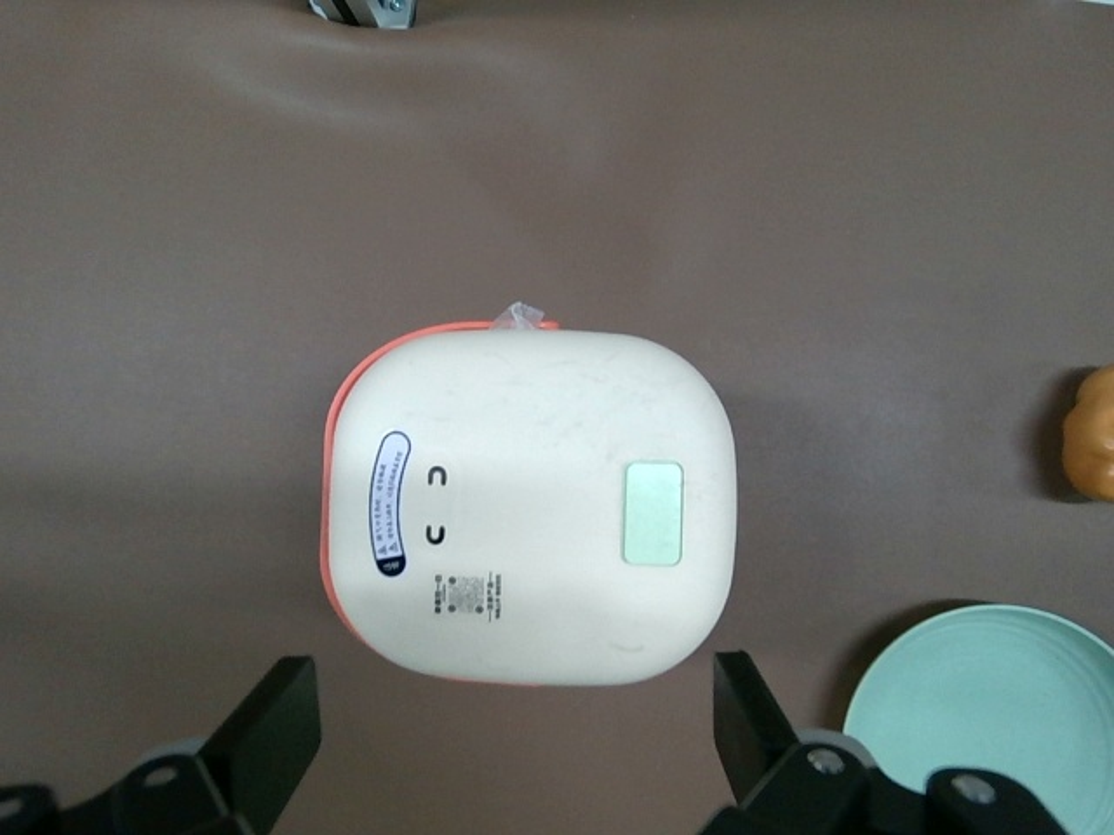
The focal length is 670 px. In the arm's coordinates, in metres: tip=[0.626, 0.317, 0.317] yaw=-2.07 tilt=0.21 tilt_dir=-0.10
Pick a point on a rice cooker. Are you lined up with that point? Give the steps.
Rice cooker: at (531, 505)
Going straight down, the gripper lands at: (570, 560)
Offset right in the image ≈ -0.017 m
Offset up in the image ≈ 0.024 m
Image right, in the arm's axes = (cos(yaw), sin(yaw)) = (cos(-2.07), sin(-2.07)) = (-0.479, -0.878)
Image up, in the arm's axes = (-sin(yaw), cos(yaw)) = (0.878, -0.479)
Move = offset right × image right + offset up × image up = -0.017 × (-0.479, -0.878) + 0.024 × (0.878, -0.479) = (0.029, 0.003) m
Goal = tip + move = (0.626, 0.317) + (0.029, 0.003) = (0.655, 0.320) m
Length of the move = √(0.029² + 0.003²) = 0.029 m
Lined up (within 0.02 m)? 0.029 ≥ 0.02, so no
